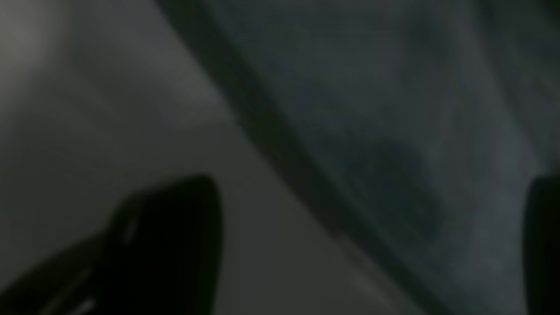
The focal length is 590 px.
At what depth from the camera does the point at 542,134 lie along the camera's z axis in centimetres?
15.3

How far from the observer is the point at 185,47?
0.157m

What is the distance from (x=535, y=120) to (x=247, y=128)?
77mm

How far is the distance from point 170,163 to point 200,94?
1.9cm

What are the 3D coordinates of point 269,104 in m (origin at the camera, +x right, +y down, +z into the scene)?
(-0.002, -0.013, 0.154)

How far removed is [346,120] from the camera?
0.153 meters

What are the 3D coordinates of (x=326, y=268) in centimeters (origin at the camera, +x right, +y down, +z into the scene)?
(1.2, 2.8, 14.5)

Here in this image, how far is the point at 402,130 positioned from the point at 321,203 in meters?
0.029

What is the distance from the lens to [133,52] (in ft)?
0.513

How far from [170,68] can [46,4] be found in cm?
3.2

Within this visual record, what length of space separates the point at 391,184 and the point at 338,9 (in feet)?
0.156

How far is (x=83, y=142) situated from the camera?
152 mm

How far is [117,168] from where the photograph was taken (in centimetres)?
15.0

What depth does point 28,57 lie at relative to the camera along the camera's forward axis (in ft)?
0.513

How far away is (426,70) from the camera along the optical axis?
15.6 cm

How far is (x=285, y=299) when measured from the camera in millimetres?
143

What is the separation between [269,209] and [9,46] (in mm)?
72

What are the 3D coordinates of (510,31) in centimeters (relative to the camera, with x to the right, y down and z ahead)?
(6.4, -3.5, 15.9)
